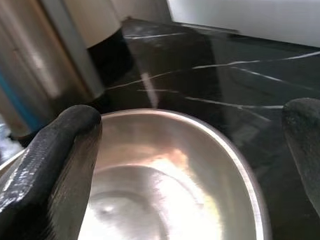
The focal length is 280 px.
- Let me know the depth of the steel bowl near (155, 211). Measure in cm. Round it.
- 16 cm
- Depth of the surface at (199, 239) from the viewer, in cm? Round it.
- 14 cm
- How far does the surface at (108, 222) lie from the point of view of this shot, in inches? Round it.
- 7 in
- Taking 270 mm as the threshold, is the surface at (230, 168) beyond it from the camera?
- nope
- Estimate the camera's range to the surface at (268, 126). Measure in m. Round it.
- 0.20 m
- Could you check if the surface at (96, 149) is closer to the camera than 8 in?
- yep
